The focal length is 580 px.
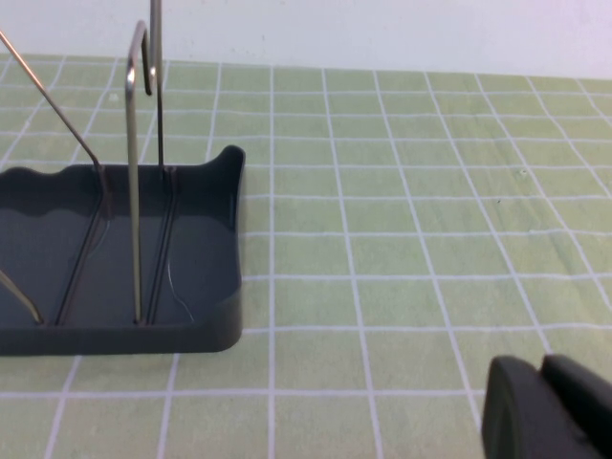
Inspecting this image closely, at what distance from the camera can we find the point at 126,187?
1.403 feet

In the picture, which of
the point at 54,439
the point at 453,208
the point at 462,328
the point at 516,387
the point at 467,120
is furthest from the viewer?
the point at 467,120

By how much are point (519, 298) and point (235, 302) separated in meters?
0.183

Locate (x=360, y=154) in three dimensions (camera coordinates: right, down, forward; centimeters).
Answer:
(4.7, -7.4, 49.1)

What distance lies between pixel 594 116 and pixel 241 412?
0.468 metres

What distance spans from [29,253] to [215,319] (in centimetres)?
14.6

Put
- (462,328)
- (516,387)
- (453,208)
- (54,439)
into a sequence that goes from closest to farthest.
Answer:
(516,387) → (54,439) → (462,328) → (453,208)

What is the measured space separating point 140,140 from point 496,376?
0.427 m

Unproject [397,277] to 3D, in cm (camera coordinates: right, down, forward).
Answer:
(6.1, 2.3, 38.1)

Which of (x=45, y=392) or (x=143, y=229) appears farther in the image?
(x=143, y=229)

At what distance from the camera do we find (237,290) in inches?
13.00

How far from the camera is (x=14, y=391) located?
29.7cm

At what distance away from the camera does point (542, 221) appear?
43.9 centimetres

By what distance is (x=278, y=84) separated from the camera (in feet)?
1.893

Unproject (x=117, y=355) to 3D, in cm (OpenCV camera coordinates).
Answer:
(-10.2, 6.2, 31.8)

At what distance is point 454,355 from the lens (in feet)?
1.101

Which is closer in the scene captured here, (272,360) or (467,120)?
(272,360)

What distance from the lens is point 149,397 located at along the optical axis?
300mm

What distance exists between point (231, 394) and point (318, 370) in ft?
0.162

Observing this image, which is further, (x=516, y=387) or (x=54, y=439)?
(x=54, y=439)

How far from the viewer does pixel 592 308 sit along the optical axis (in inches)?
14.66

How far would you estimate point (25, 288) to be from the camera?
0.351 m

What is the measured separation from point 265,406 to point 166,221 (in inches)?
6.49
